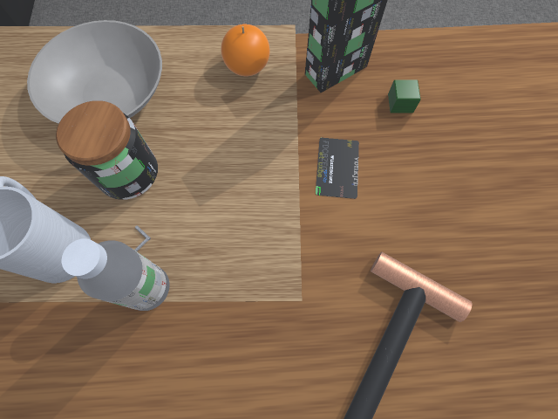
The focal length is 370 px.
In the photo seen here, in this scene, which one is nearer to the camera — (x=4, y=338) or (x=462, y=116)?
(x=4, y=338)

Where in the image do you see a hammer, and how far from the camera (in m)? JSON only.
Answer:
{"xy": [401, 328], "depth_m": 0.397}

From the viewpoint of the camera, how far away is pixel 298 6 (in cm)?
184.8

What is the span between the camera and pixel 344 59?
49.9 cm

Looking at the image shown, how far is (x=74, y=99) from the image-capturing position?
526 mm

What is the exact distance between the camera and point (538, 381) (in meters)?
0.402

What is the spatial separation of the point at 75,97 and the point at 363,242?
44.7 cm

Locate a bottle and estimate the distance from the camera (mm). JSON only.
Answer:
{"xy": [116, 274], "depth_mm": 318}

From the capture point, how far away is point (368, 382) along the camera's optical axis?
1.251 feet

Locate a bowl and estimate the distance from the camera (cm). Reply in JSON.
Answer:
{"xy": [95, 69], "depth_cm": 54.5}

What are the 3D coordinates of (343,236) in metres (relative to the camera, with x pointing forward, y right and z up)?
(0.460, 0.080, -0.033)

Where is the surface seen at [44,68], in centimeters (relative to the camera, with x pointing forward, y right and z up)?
(50.8, -32.2, 19.3)

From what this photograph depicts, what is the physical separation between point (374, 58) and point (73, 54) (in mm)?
439

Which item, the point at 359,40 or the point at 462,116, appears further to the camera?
the point at 462,116

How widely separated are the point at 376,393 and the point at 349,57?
16.16 inches

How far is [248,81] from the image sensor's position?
543 millimetres

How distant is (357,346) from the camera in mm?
415

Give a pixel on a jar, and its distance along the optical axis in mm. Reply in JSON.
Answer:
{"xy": [107, 149], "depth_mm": 382}

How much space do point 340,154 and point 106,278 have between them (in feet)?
1.062

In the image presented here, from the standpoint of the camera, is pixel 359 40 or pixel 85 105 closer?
pixel 85 105

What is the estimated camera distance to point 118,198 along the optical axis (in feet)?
1.538
